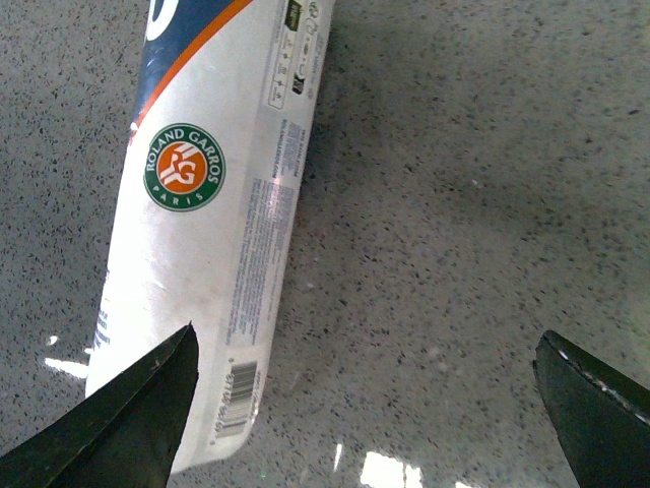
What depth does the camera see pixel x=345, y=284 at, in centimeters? 20.4 centimeters
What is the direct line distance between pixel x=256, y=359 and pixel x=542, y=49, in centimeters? 18.8 centimeters
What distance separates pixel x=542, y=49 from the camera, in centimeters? 18.3 centimeters
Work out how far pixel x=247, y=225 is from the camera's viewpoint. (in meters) 0.151 meters
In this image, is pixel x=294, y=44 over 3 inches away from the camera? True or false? true
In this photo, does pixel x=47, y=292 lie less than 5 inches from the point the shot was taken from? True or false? false
